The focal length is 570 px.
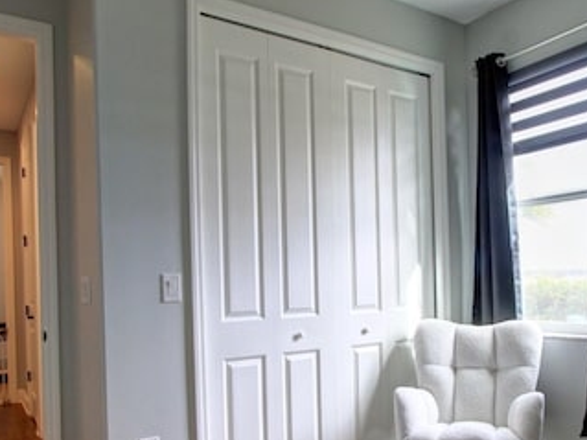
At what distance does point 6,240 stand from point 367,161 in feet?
13.2

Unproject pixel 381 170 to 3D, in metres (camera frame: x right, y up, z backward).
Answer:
(0.48, 0.26, -3.04)

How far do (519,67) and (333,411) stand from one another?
206 cm

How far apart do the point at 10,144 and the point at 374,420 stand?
438cm

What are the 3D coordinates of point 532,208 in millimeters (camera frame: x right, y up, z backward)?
(1267, 58, -2889)

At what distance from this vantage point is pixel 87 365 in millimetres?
2504

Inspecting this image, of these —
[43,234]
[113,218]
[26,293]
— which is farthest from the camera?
[26,293]

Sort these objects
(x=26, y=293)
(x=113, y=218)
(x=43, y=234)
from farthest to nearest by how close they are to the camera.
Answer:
(x=26, y=293)
(x=43, y=234)
(x=113, y=218)

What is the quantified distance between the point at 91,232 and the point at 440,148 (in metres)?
1.93

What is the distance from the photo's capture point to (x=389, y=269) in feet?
9.79

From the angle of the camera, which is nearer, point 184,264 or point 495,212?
point 184,264

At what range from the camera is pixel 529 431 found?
2.19 meters

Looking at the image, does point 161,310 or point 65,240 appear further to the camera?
point 65,240

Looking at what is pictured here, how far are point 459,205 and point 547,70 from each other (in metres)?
0.86

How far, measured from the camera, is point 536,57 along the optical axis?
293cm

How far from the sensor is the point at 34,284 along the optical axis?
14.7 ft

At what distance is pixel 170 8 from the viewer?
2.54 metres

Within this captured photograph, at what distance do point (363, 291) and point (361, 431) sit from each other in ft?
2.36

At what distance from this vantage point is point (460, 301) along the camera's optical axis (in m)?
3.24

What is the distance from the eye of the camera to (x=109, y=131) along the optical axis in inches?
92.2

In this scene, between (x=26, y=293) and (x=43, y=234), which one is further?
(x=26, y=293)

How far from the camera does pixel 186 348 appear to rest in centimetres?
237

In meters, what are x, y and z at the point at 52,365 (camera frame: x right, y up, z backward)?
(-1.11, -0.69, -2.74)
